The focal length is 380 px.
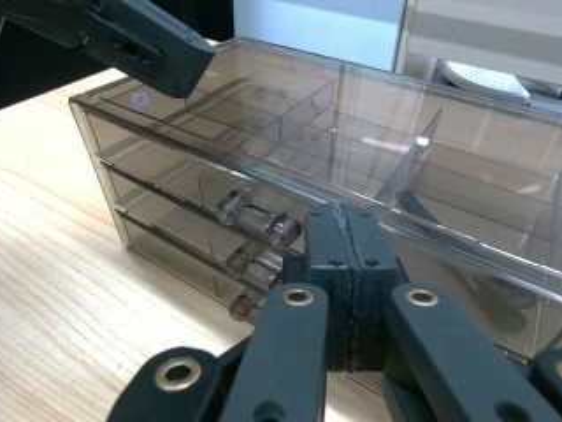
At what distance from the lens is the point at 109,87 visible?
20.2cm

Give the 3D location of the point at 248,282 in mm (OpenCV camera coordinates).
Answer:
(-16, 35, 190)

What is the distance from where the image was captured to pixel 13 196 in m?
0.303

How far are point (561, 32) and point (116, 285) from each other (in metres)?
1.361

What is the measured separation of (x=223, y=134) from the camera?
11.17 inches

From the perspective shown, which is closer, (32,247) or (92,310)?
(92,310)

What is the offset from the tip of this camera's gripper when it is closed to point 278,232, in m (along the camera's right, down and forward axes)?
(-0.016, 0.002, 0.034)

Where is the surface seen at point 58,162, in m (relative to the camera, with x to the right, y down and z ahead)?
(-0.190, -0.041, 0.337)

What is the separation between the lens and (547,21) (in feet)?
3.513

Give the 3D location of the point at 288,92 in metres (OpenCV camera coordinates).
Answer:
(0.006, -0.083, 0.268)

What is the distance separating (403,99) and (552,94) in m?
1.896

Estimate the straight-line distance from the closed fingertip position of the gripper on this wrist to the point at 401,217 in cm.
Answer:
2.3

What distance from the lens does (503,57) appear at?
1.180 meters

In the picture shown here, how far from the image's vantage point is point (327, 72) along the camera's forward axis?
0.246m

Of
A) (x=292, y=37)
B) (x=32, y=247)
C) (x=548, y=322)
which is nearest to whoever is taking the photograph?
(x=548, y=322)

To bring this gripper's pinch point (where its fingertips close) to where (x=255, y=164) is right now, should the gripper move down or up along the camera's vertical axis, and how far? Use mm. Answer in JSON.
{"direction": "up", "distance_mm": 25}

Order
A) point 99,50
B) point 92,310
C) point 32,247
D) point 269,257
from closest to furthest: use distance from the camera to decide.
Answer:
point 99,50, point 269,257, point 92,310, point 32,247

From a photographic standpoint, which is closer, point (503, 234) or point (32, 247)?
point (503, 234)

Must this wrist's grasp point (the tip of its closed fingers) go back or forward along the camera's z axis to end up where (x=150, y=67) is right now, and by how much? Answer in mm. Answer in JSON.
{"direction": "forward", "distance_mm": 22}

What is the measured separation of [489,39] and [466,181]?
48.18 inches

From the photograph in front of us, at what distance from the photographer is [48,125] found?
38.6 cm

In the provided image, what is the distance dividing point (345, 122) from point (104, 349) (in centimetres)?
19.6

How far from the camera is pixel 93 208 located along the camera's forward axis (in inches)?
11.45

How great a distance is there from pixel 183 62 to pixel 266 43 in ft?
0.461

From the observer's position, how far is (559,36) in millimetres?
1069

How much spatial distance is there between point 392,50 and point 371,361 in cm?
138.5

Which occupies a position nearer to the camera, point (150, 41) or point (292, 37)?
point (150, 41)
